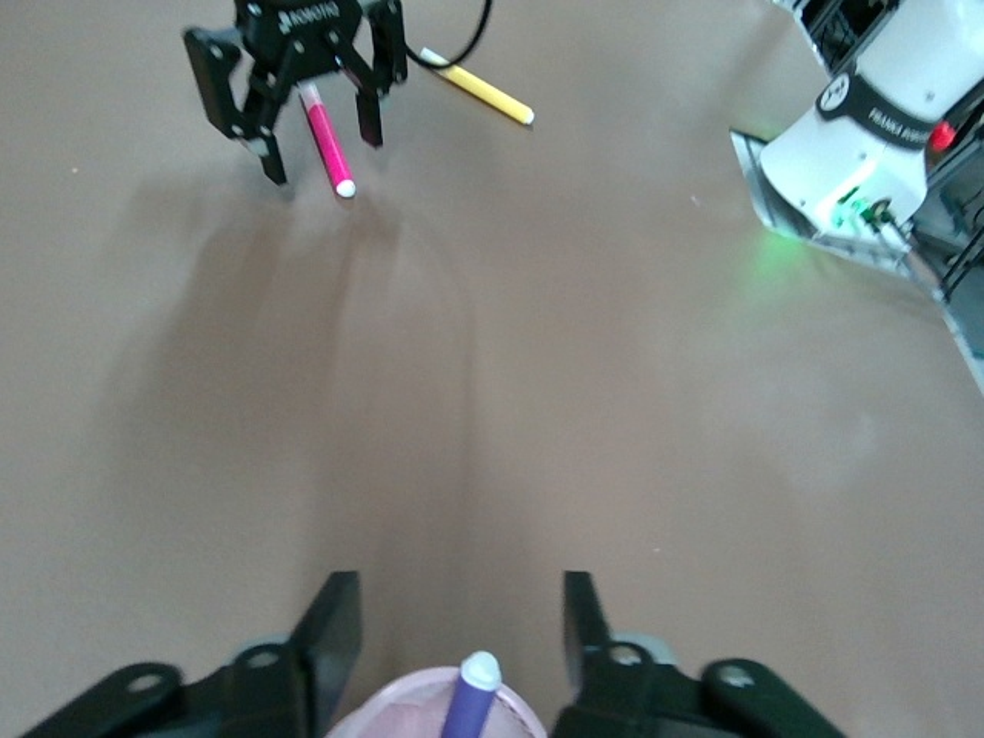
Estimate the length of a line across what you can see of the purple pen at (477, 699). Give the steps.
Actual size ≈ 1.2 cm
Edges: (454, 692), (492, 704)
Apparent size = √((492 - 454)² + (704 - 692)²) = 40 px
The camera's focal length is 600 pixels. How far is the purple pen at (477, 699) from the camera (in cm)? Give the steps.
Distance = focal length · actual size / apparent size = 600 · 1.2 / 40 = 18.0 cm
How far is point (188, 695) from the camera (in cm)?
10.9
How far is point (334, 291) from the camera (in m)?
0.428
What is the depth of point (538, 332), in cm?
47.5
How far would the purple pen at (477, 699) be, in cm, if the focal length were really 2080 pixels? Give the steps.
Distance = focal length · actual size / apparent size = 2080 · 1.2 / 40 = 62.4 cm
